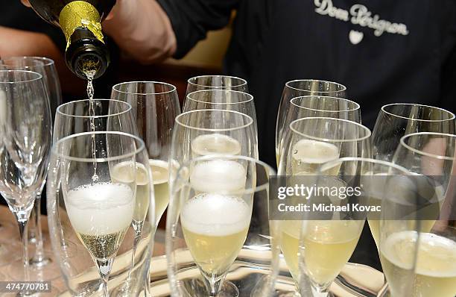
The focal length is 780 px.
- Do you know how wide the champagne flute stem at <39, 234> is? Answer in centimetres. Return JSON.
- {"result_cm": 0.7}
